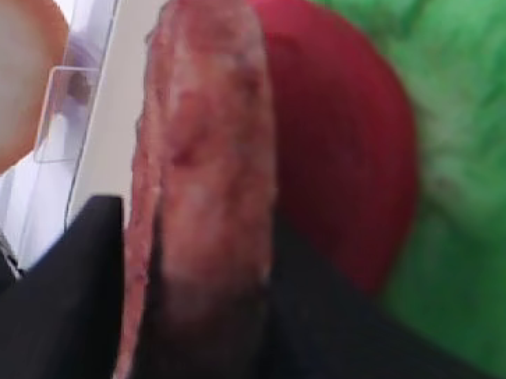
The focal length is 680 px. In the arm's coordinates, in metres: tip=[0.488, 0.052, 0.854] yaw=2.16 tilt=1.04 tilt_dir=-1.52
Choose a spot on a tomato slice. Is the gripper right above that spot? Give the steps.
Tomato slice: pixel (346, 127)
Spot straight below the gripper: (310, 228)
Error right in the picture: about 0.009 m
Error up in the picture: about 0.021 m
Picture right, in the arm's axes = (cos(yaw), sin(yaw)) = (cos(2.16), sin(2.16)) = (-0.556, 0.831)
Picture up, in the arm's axes = (-sin(yaw), cos(yaw)) = (-0.831, -0.556)
Move = error right * picture right + error up * picture up = 0.009 * (-0.556, 0.831) + 0.021 * (-0.831, -0.556) = (-0.022, -0.004) m
Goal = tip + move = (0.488, 0.052) + (-0.022, -0.004) = (0.466, 0.048) m
Distance to move = sqrt((-0.022)^2 + (-0.004)^2) = 0.022 m
Lined up (within 0.02 m)? 0.022 >= 0.02, so no
